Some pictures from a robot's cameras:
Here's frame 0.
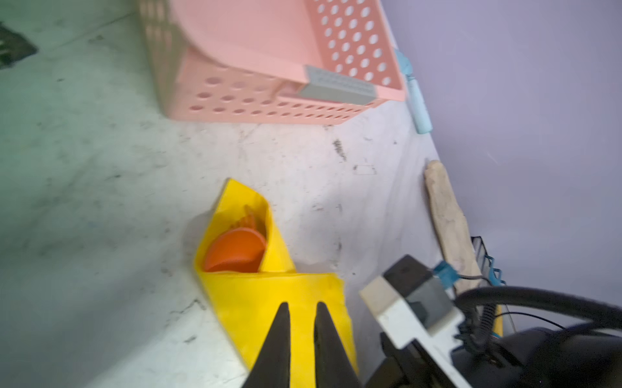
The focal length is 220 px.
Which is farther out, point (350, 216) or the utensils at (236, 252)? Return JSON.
{"result": "point (350, 216)"}
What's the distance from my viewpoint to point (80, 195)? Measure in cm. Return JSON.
{"result_cm": 11.4}
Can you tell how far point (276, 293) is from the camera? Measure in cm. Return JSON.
{"result_cm": 16.0}
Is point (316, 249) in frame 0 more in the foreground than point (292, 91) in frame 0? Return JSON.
{"result": false}
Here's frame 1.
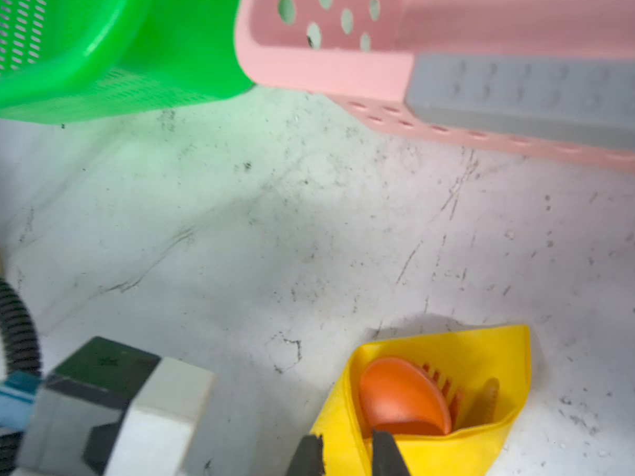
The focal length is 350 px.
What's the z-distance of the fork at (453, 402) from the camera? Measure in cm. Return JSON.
{"result_cm": 13.4}
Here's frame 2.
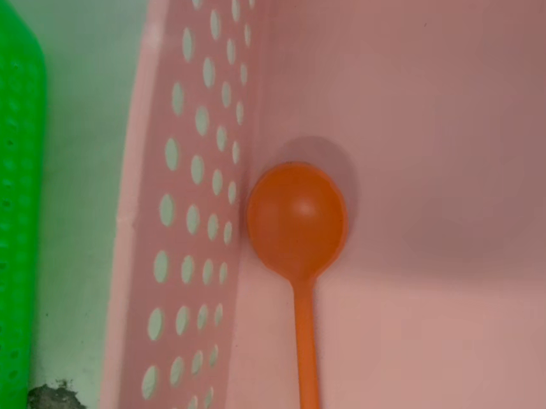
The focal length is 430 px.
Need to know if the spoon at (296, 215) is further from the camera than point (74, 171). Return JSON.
{"result": false}
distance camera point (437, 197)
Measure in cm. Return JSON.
{"result_cm": 17.7}
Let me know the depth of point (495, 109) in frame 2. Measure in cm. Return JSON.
{"result_cm": 18.0}
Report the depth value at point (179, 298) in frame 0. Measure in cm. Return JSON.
{"result_cm": 13.1}
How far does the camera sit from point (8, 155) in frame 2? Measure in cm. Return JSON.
{"result_cm": 17.4}
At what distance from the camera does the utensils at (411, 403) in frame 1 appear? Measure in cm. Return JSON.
{"result_cm": 13.5}
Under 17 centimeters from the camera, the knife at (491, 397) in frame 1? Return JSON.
{"result": true}
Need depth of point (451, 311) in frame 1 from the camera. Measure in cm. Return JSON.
{"result_cm": 14.6}
